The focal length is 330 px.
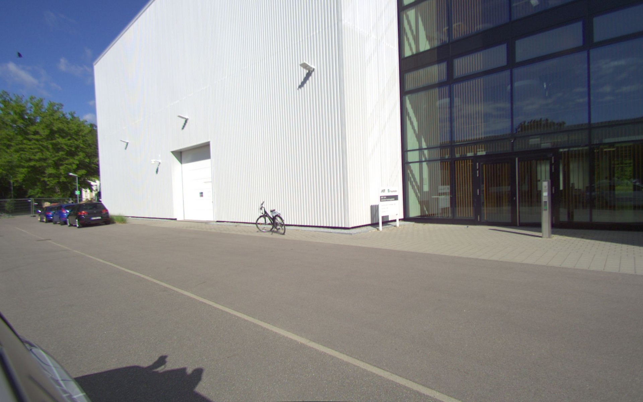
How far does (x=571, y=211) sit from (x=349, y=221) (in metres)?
6.95

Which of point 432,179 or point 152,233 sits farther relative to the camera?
point 432,179

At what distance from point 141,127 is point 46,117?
3087cm

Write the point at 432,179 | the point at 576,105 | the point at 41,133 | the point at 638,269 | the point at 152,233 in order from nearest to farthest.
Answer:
the point at 638,269 < the point at 576,105 < the point at 152,233 < the point at 432,179 < the point at 41,133

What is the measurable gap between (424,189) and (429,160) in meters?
1.51

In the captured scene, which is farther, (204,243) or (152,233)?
(152,233)

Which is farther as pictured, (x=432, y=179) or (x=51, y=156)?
(x=51, y=156)

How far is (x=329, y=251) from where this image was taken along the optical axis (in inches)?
324

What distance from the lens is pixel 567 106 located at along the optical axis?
10.5 meters

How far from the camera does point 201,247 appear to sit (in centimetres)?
1018

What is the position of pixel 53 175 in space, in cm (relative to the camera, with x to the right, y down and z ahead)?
(-3352, -307, 4251)

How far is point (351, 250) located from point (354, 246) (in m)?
0.38

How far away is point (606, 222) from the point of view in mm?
9938

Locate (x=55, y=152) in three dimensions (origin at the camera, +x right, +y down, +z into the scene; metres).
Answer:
(-34.68, -6.17, 44.43)

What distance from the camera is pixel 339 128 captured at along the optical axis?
466 inches

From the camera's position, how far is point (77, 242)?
13.8 meters

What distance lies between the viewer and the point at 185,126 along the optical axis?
1987cm

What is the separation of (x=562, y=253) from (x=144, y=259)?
957 cm

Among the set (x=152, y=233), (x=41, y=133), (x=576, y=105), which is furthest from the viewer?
(x=41, y=133)

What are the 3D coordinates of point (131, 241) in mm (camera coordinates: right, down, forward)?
(-7010, 1537, 12662)

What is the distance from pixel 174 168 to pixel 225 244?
13.5 metres

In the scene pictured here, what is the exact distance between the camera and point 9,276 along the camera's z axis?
7.09 meters

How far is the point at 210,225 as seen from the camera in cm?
1693
